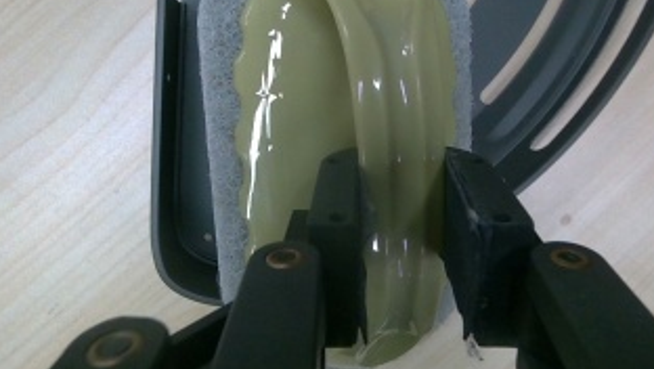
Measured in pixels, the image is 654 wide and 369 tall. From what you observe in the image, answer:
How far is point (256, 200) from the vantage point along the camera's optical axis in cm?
13.2

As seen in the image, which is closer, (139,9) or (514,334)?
(514,334)

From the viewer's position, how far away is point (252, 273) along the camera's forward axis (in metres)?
0.069

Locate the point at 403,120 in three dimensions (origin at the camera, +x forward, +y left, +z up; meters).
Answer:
(0.098, -0.017, 0.014)

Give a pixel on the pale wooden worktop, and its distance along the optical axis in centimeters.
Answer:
[30,116], 20.4 centimeters

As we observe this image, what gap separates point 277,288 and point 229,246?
9.2cm

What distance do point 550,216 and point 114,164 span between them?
0.222 m

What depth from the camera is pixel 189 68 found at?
205 mm

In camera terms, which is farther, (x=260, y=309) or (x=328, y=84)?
(x=328, y=84)

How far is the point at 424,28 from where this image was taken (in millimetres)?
99

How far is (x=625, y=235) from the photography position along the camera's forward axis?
25.0cm

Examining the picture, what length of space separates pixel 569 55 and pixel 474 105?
57 millimetres

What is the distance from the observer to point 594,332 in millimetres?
55

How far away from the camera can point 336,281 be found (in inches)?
3.02

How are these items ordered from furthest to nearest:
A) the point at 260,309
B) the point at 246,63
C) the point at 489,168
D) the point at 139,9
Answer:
the point at 139,9
the point at 246,63
the point at 489,168
the point at 260,309

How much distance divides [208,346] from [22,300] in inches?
7.63

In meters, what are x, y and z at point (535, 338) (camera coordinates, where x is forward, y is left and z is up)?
(0.073, -0.034, -0.025)

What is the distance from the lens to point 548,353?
6.9cm

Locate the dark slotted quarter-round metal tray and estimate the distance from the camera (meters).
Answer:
(585,22), 0.220 meters
